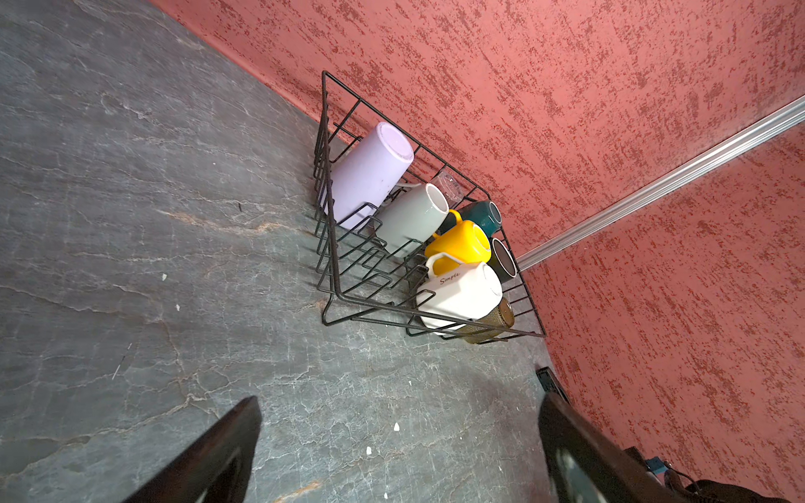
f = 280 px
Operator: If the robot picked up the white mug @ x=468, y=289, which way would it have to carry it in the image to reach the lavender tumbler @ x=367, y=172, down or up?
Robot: up
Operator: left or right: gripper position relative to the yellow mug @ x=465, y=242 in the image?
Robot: left
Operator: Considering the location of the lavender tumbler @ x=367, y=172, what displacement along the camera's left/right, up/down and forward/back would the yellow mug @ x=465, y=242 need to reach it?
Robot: 151 mm to the left, 79 mm up, 118 mm back
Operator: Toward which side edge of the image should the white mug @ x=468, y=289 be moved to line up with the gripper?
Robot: left
